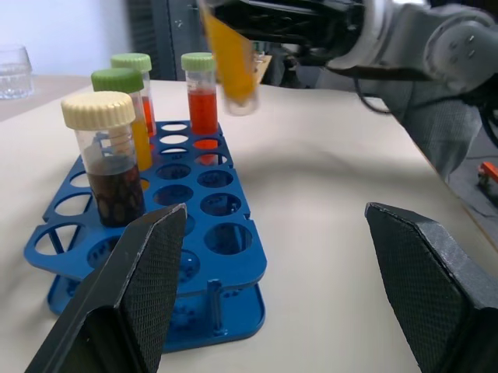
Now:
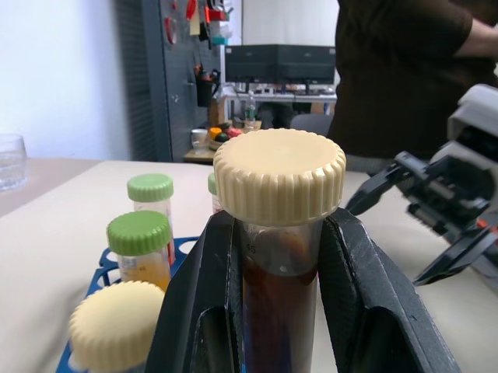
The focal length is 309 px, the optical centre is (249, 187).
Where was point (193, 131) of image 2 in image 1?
hidden
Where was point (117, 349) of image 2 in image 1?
[85, 121]
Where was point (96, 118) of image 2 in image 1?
[98, 41]
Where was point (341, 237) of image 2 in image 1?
on the gripper
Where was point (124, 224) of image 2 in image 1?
[104, 74]
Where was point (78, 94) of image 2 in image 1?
[78, 13]
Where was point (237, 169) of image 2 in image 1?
moved
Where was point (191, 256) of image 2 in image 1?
on the gripper
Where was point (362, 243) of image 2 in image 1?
on the gripper
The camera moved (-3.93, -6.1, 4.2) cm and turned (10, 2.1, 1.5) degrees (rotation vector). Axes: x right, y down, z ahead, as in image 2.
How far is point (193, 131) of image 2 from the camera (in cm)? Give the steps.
In image 1: hidden, so can't triangulate
Depth ≈ 143.5 cm
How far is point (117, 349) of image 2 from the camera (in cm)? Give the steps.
In image 1: (85, 121)
Lens distortion: small
With the camera's turn undone = (85, 121) rotated by (-10, -2.1, -1.5) degrees = (73, 180)
Shift in y = 180 - 349 = -169 px
Pixels from centre = 180 - 187 = -7 px
Depth = (focal length · move down - pixels from centre · move ahead) / shift = (309 · (-6.1) - (-7) · 4.2) / (-169) = (-1884.9 - (-29.4)) / (-169) = -1855.5 / (-169) = 11.0 cm
